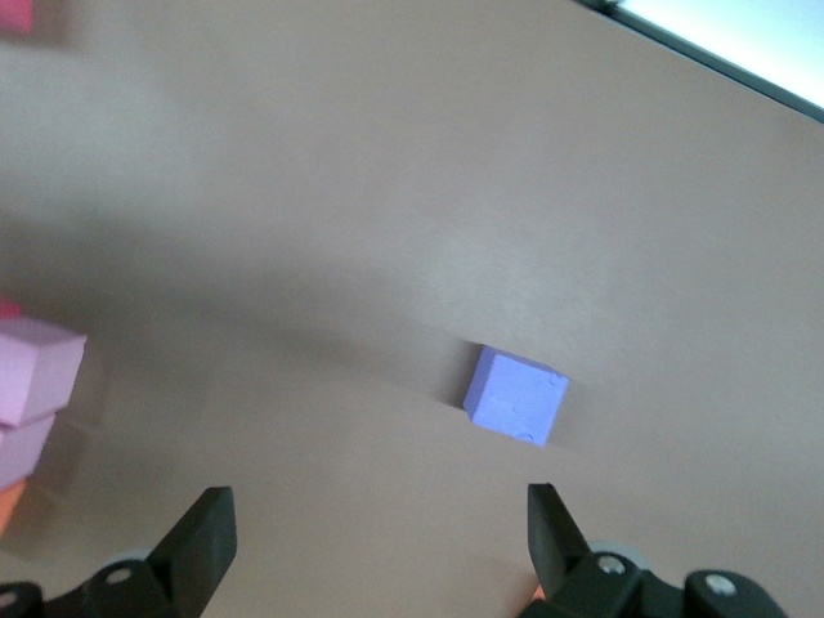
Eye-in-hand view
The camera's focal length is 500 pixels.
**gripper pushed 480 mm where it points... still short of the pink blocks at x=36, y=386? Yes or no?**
No.

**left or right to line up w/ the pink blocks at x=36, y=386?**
left

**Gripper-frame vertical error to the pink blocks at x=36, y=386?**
Down: 25 mm.

